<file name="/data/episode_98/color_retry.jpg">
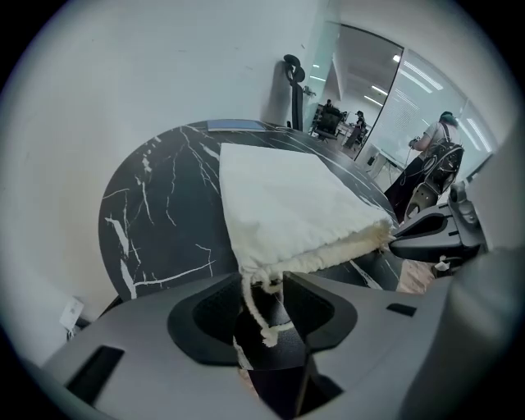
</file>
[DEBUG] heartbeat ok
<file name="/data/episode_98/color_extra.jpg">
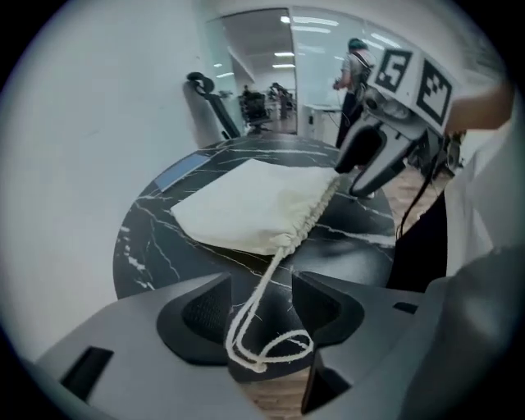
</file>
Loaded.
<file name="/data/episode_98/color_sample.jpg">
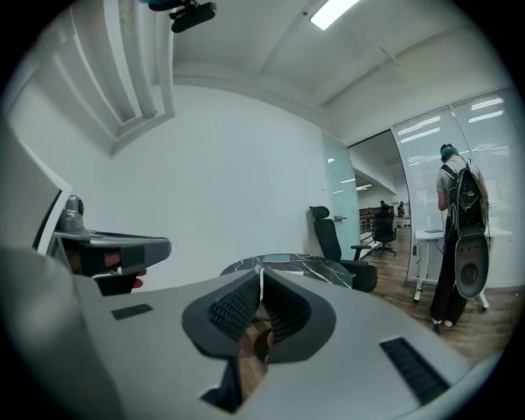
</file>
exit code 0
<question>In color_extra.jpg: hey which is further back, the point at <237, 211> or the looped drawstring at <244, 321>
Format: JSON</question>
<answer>{"value": "point at <237, 211>"}</answer>
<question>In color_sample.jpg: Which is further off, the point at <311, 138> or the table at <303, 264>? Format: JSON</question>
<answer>{"value": "point at <311, 138>"}</answer>
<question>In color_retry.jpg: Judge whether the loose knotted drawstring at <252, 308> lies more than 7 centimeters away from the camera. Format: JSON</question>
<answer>{"value": true}</answer>
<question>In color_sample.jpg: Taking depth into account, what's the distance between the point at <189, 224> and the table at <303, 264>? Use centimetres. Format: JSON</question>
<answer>{"value_cm": 89.7}</answer>
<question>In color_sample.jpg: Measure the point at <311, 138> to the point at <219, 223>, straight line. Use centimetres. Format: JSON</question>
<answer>{"value_cm": 173.9}</answer>
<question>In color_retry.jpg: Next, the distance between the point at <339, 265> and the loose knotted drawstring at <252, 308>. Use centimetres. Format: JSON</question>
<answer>{"value_cm": 11.8}</answer>
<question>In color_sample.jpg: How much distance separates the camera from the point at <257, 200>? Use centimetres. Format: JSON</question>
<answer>{"value_cm": 114.8}</answer>
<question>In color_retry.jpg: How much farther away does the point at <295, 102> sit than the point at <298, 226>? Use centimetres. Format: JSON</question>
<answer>{"value_cm": 45.5}</answer>
